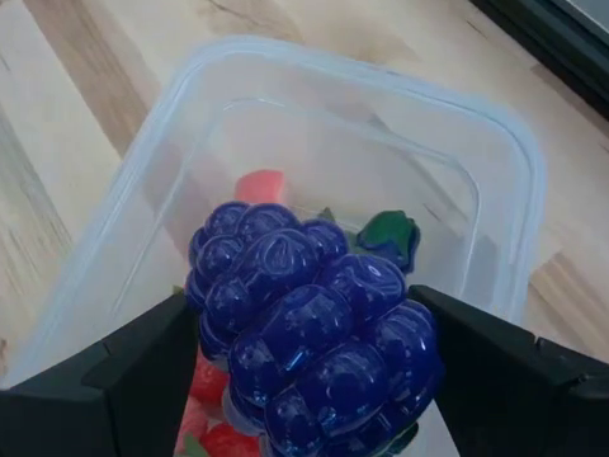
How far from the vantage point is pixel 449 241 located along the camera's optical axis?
0.21 meters

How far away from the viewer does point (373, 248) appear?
0.18m

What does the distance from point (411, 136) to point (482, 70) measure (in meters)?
0.06

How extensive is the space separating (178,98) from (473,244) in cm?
15.8

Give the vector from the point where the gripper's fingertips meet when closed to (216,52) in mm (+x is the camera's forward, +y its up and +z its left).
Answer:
(35, 82, 31)

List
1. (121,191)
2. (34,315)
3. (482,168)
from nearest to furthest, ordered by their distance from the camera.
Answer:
(121,191), (34,315), (482,168)

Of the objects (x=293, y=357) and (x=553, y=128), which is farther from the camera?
(x=553, y=128)

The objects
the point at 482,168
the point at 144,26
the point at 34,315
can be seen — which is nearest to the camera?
the point at 34,315

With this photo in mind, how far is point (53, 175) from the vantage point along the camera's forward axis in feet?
0.71

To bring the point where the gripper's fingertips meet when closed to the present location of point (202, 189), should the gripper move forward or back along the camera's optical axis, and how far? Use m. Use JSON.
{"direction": "forward", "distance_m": 0.109}

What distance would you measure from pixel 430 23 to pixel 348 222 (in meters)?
0.14

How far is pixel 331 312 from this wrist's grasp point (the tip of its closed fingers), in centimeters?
2.9

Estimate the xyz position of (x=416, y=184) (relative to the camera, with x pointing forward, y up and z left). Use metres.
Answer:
(0.223, 0.023, -0.058)

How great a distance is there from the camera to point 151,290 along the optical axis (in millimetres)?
200

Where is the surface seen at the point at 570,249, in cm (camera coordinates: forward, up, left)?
(21.5, -1.0, -13.0)

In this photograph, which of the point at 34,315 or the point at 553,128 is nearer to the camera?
the point at 34,315

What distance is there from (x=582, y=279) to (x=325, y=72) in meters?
0.16

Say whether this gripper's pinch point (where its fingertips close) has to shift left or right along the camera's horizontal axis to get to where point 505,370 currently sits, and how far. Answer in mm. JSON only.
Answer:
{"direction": "right", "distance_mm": 33}

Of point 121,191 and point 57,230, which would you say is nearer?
point 121,191

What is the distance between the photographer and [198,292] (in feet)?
0.30

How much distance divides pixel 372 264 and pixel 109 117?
20.5 centimetres

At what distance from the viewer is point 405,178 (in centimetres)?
22.4

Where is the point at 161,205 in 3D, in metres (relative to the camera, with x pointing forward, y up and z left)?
(0.215, 0.013, 0.077)

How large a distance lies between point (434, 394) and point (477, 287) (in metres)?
0.14

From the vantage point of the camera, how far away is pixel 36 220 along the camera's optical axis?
0.687ft

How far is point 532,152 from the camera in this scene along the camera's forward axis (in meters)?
0.13

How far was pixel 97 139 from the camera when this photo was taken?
226 mm
